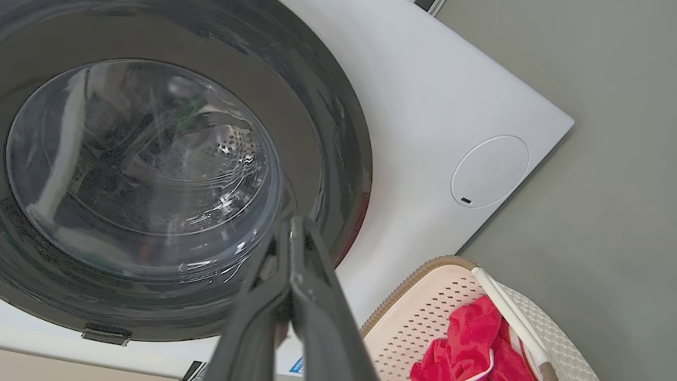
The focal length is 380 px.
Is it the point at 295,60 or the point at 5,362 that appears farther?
the point at 5,362

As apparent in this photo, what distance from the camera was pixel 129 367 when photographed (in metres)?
1.34

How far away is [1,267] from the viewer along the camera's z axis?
1.263 feet

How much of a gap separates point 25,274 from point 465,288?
21.50 inches

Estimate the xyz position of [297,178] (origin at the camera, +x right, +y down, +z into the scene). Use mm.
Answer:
(-48, -14, 432)

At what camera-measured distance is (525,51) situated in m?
0.67

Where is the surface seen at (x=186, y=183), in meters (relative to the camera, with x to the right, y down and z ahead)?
(-0.193, -0.010, 0.459)

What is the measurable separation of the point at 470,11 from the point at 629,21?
14.44 inches

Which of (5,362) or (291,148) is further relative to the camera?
(5,362)

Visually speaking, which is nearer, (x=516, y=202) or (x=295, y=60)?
(x=295, y=60)

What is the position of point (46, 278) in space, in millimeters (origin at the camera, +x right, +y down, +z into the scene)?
(-367, 112, 426)

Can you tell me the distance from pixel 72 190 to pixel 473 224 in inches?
21.38

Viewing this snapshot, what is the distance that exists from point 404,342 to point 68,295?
458 millimetres

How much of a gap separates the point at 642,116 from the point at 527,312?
0.912 ft

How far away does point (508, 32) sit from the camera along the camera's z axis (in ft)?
2.35

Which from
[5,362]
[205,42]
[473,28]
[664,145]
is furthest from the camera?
[5,362]

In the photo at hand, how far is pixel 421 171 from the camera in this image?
507 millimetres

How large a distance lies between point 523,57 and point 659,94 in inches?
9.21

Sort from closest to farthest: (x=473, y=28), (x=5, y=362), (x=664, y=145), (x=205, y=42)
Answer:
(x=205, y=42), (x=664, y=145), (x=473, y=28), (x=5, y=362)

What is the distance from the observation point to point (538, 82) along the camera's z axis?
62.1cm

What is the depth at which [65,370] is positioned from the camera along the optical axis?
121.1 cm

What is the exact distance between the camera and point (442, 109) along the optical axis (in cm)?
46.0

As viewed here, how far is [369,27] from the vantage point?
385mm
